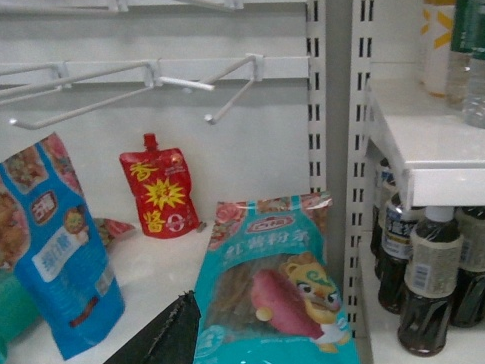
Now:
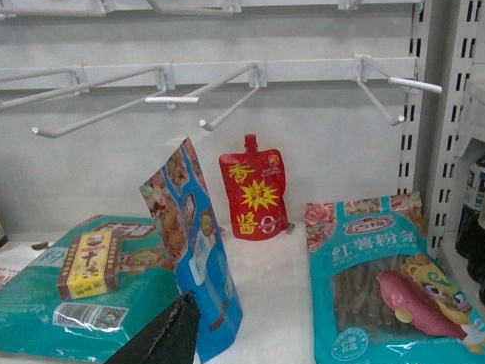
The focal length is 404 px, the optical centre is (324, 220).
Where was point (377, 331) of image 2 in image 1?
[235, 329]
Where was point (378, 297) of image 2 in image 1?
[249, 295]
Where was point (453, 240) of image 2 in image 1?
[369, 239]
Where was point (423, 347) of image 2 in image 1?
[273, 345]
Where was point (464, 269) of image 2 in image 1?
[372, 268]
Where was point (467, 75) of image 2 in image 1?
[367, 74]
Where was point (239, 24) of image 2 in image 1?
[131, 23]
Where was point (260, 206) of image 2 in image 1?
[166, 204]
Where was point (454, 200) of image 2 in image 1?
[367, 199]
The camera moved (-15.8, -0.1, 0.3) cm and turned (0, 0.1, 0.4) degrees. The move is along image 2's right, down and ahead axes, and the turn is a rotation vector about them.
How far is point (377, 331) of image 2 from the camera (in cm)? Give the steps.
Match in image 1: (235, 329)
Lens distortion: small
Corrected for the turn = (235, 329) rotated by (0, -0.1, -0.4) degrees = (235, 330)
Disparity in x = 235 - 377 = -142 px
Pixels from centre = 235 - 324 = -89 px
Depth = (focal length · move right - pixels from centre · move ahead) / disparity = (404 · (-15.8) - (-89) · 0.3) / (-142) = (-6383.2 - (-26.7)) / (-142) = -6356.5 / (-142) = 44.8 cm
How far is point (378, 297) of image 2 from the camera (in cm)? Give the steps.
Match in image 1: (249, 295)
Lens distortion: small
Corrected for the turn = (249, 295) rotated by (0, -0.1, -0.4) degrees = (249, 296)
Disparity in x = 249 - 378 = -129 px
Pixels from centre = 249 - 324 = -75 px
Depth = (focal length · move right - pixels from centre · move ahead) / disparity = (404 · (-15.8) - (-75) · 0.3) / (-129) = (-6383.2 - (-22.5)) / (-129) = -6360.7 / (-129) = 49.3 cm
